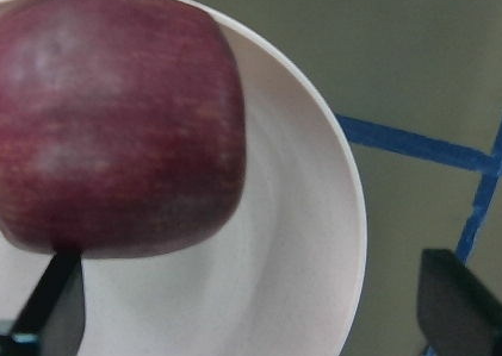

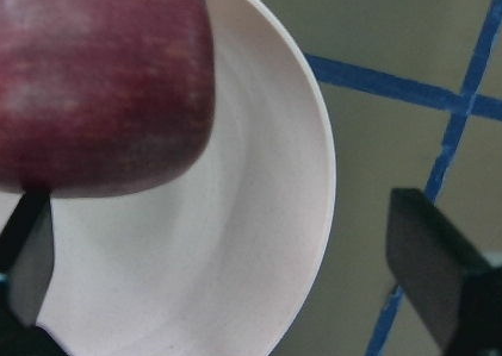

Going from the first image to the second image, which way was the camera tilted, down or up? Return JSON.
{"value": "down"}
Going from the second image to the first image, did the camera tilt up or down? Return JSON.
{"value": "up"}
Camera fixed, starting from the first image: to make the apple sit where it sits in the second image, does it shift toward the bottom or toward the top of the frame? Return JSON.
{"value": "toward the top"}
